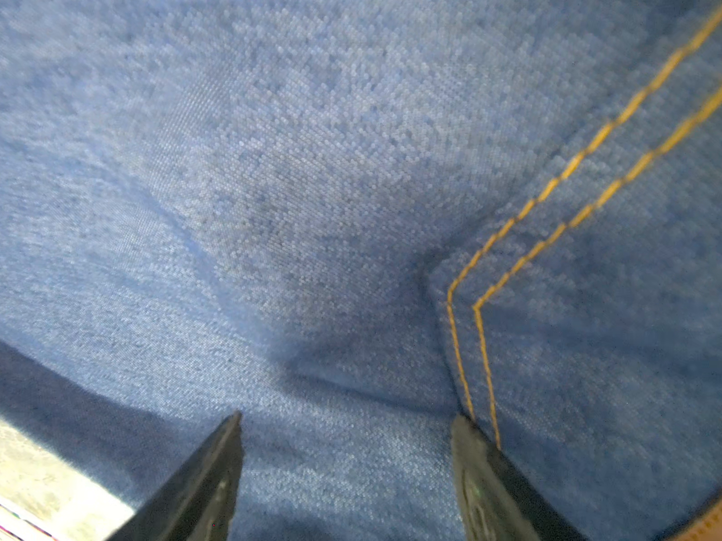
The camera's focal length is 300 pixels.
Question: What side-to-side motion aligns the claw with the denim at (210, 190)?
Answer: 1.4 inches to the left

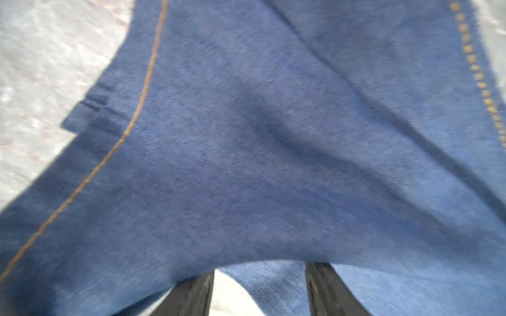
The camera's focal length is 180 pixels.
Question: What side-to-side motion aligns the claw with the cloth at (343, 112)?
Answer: 1.7 inches to the right

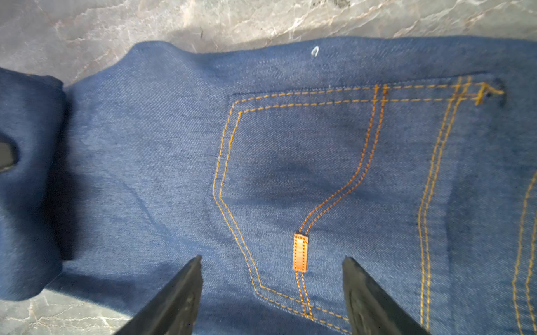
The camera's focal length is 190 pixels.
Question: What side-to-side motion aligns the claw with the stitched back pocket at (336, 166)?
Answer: 1.7 inches to the right

